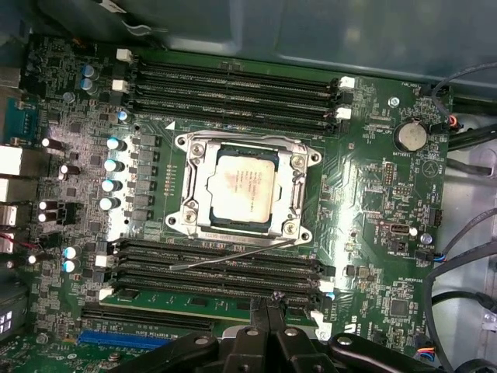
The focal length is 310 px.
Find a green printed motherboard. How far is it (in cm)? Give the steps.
Pixel: (190, 158)
Endpoints: (32, 203), (436, 241)
Apparent span = sqrt((436 - 32)**2 + (241 - 203)**2) = 406 px
True span ~ 29.1 cm
Depth = focal length * true span / apparent span = 310 * 29.1 / 406 = 22.2 cm
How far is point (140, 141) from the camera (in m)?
0.216
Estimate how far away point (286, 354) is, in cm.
9.6
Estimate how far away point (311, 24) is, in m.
0.169
